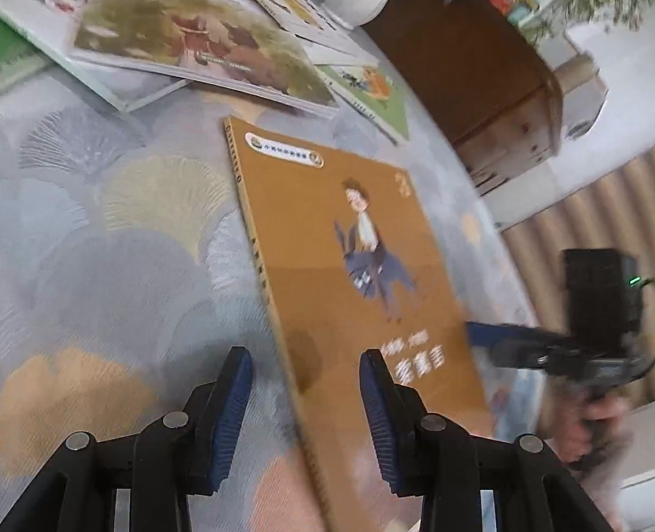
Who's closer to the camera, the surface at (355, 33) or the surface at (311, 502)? surface at (311, 502)
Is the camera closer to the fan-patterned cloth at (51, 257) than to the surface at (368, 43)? yes
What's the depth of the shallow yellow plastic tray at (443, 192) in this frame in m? no shallow yellow plastic tray in this image
